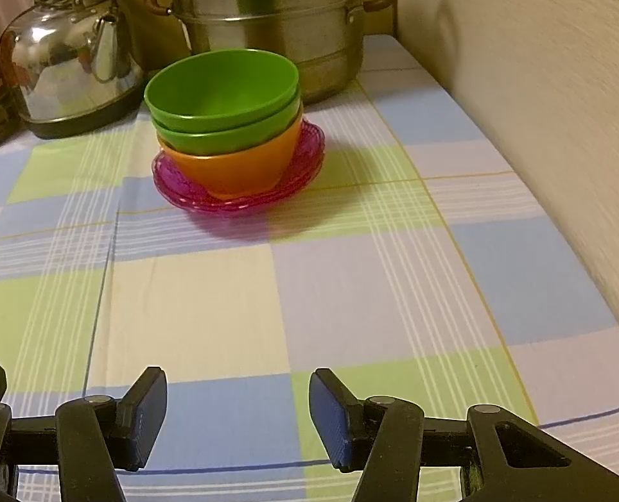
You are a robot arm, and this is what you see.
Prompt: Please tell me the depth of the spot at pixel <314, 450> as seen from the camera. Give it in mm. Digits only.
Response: 319

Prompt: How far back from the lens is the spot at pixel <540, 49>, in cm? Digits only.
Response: 43.5

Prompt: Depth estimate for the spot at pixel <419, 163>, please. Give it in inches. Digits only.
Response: 21.8

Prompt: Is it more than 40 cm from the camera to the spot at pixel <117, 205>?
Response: Yes

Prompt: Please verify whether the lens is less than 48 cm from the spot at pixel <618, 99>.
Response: Yes

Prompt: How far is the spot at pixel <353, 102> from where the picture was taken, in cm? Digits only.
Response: 66.7

